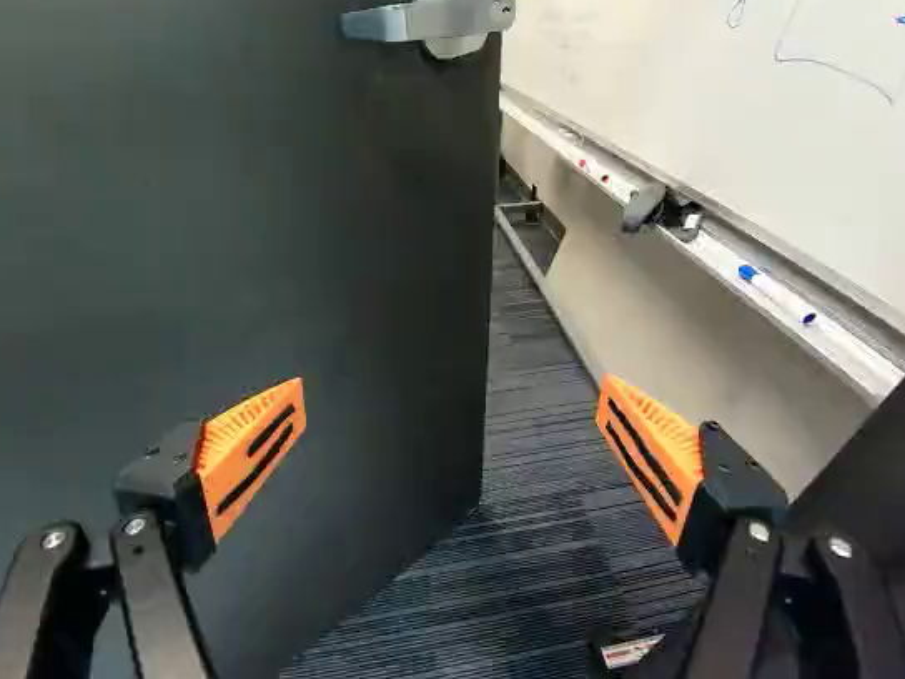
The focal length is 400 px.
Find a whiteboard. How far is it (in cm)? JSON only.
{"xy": [746, 34], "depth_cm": 56.5}
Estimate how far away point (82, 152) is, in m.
0.261
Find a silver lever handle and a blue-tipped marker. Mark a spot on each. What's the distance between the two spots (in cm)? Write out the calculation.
Silver lever handle: pixel (453, 12), depth: about 30.5 cm
Blue-tipped marker: pixel (776, 292), depth: about 53.9 cm
Offset in the image plane: about 50.0 cm
Depth offset = 53.9 - 30.5 = 23.4 cm
Distance = sqrt(offset in the image plane^2 + depth offset^2) = sqrt(50.0^2 + 23.4^2) = 55.2 cm
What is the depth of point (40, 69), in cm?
23.2
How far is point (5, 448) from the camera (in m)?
0.308
